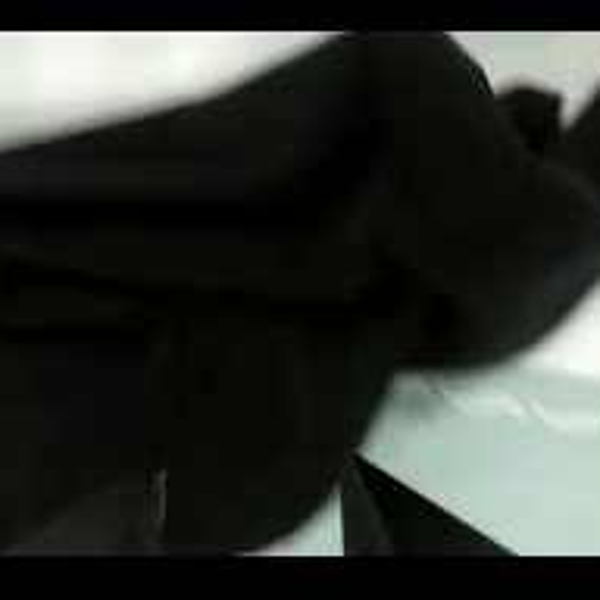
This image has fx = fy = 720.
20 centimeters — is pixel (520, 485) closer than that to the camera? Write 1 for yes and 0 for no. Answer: 0
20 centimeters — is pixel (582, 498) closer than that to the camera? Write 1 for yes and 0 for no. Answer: 0
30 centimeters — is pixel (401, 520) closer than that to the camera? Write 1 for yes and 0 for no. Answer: 1
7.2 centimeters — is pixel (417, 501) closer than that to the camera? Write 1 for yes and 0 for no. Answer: 0
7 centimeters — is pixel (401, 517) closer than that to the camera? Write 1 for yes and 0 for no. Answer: 0
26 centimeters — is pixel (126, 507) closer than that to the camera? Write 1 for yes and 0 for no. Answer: 1
